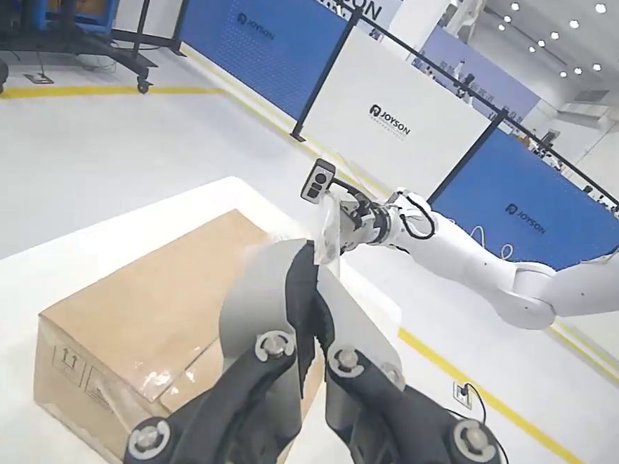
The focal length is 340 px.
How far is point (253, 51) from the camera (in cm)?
301.3
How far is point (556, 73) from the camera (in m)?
5.480
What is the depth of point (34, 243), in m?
1.183
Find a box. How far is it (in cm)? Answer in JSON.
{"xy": [128, 349], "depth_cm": 28.2}
